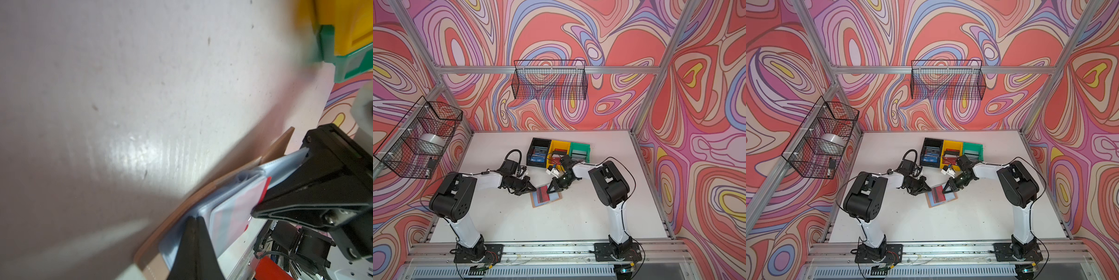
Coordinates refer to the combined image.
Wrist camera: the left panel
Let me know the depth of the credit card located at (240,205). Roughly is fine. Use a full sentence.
Looking through the camera, the credit card located at (240,205) is about 5 inches away.
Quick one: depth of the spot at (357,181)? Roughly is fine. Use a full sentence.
The camera sees the spot at (357,181) at a depth of 5 inches.
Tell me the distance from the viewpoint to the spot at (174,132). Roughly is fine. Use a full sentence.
Seen from the camera, the spot at (174,132) lies at a depth of 3 inches.
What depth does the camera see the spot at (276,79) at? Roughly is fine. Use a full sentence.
In camera coordinates, the spot at (276,79) has a depth of 5 inches.
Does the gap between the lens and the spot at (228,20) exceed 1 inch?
Yes
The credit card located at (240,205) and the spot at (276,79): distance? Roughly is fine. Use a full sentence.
Measured in 3D, the distance from the credit card located at (240,205) to the spot at (276,79) is 4 inches.
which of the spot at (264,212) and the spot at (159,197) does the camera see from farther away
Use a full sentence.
Seen from the camera, of the spot at (264,212) and the spot at (159,197) the further one is the spot at (264,212).
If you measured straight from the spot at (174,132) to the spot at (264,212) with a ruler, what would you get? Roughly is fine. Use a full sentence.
The spot at (174,132) and the spot at (264,212) sit about 5 inches from each other.
